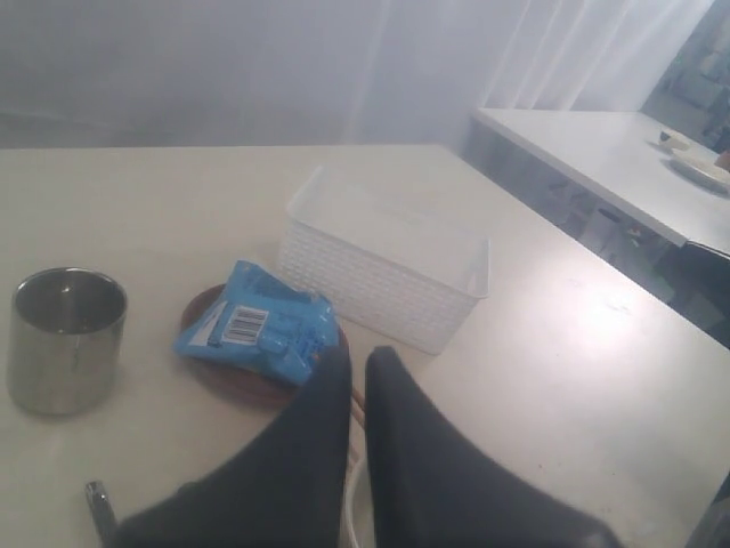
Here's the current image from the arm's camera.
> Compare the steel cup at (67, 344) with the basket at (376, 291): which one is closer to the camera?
steel cup
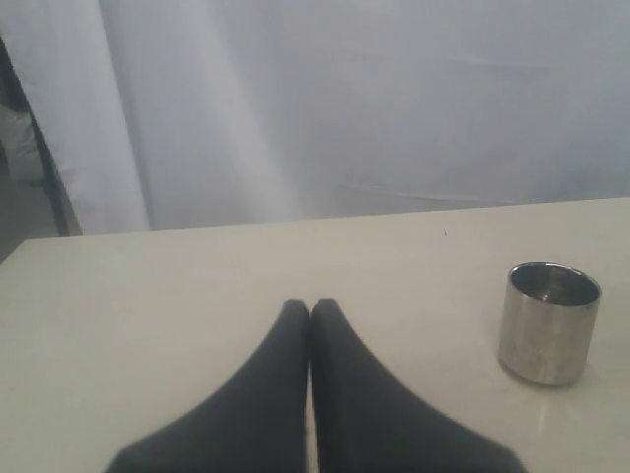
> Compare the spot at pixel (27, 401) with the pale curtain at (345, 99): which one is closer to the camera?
spot at pixel (27, 401)
